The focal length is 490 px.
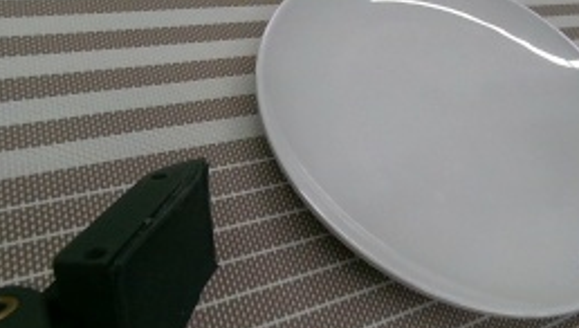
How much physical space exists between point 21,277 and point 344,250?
107 mm

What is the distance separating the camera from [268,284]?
17.6 centimetres

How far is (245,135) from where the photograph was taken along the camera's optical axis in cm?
20.9

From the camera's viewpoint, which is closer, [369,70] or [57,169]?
[57,169]

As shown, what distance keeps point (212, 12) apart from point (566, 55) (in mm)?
199

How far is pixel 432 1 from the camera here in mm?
269

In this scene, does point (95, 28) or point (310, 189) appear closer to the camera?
point (310, 189)

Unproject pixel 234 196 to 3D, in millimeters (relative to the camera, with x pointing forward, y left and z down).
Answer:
(192, 20, 12)

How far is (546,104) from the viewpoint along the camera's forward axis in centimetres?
25.2

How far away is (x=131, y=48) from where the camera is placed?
223 mm

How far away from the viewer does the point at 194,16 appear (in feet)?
0.79

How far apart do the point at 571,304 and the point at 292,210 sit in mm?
112

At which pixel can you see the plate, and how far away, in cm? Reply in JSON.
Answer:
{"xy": [443, 122], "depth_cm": 23.2}

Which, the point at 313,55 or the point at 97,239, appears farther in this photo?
the point at 313,55

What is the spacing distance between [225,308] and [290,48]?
118mm

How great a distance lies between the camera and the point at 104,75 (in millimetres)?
212

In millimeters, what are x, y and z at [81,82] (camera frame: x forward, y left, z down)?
(208, 82, -33)

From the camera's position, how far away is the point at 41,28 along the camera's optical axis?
0.22m
